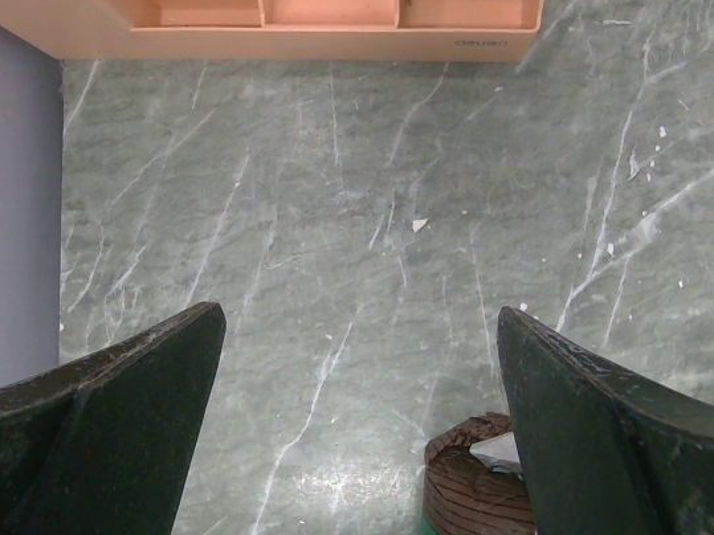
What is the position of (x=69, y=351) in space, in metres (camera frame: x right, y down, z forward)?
(-0.195, 0.057, 0.359)

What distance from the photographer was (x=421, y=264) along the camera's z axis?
33.6 centimetres

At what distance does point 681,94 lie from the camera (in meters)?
0.321

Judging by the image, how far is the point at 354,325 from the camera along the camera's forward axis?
340 mm

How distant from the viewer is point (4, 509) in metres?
0.068

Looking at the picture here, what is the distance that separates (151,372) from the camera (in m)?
0.108

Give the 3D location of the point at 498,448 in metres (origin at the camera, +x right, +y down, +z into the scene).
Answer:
(0.069, 0.088, 0.250)

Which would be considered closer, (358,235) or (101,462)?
(101,462)

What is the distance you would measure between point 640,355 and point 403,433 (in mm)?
159

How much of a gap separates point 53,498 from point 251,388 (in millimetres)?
273

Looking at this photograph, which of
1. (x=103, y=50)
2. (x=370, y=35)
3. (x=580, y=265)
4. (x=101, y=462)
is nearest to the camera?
(x=101, y=462)

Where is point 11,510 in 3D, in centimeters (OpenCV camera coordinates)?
(-4.5, 3.1, 6.9)

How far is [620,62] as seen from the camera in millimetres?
326

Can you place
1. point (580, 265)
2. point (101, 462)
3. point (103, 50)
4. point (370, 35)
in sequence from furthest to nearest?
point (103, 50) > point (580, 265) > point (370, 35) > point (101, 462)

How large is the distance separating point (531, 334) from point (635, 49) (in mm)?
297

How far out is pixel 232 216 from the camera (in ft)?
1.147

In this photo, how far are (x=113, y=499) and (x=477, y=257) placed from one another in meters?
0.271

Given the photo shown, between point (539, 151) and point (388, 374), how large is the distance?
0.174 meters

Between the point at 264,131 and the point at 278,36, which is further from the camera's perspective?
the point at 264,131

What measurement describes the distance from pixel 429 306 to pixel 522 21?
0.194 m

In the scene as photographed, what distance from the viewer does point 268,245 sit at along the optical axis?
1.137 ft

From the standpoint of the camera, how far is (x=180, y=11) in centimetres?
34.4

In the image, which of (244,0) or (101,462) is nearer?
(101,462)
